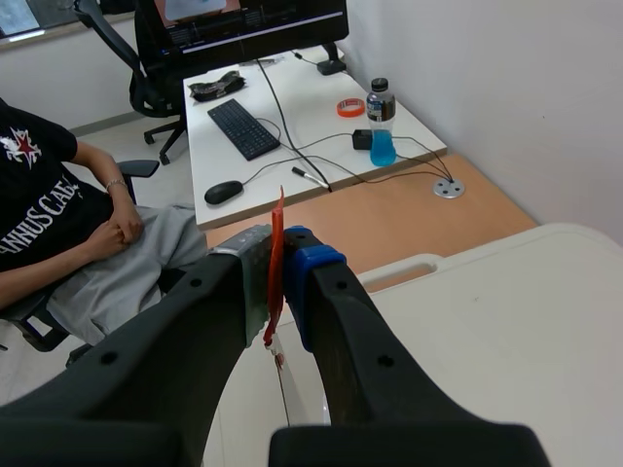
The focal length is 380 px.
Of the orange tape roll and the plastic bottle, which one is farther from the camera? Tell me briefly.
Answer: Probably the orange tape roll.
